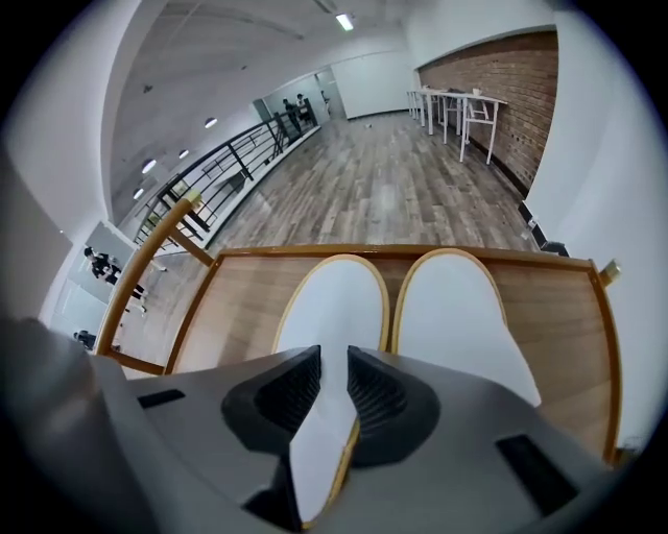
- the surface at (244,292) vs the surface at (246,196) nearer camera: the surface at (244,292)
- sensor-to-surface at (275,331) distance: 0.17 m
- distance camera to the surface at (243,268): 0.25 m
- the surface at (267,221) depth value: 1.71 m
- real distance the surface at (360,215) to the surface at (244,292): 1.21 m
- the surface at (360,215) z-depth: 1.26 m
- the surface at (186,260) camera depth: 2.15 m
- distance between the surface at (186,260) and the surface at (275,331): 3.15 m
